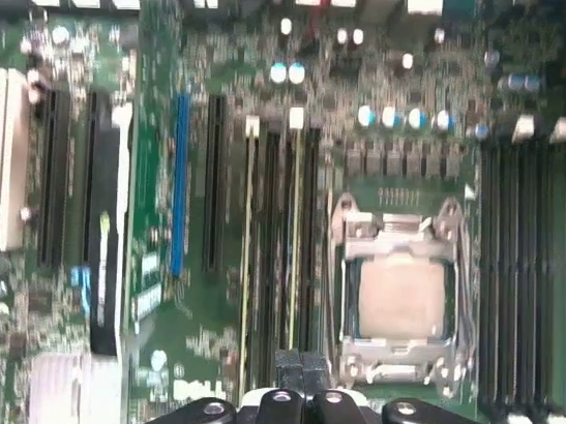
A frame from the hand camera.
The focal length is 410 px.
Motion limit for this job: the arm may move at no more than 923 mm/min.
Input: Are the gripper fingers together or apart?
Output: Close together
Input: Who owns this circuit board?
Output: Can't tell from the photo
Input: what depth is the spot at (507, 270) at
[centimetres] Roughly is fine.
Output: Roughly 21 cm.
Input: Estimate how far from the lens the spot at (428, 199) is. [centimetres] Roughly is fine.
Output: I'd say 22 cm.
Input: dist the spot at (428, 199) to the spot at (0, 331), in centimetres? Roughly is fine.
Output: Best guess: 23 cm.
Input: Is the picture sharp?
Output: No, the picture is somewhat blurry, with fine details smeared.
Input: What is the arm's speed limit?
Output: The arm's speed limit is 923 mm/min.
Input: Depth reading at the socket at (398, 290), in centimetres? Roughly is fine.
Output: Estimated at 21 cm.
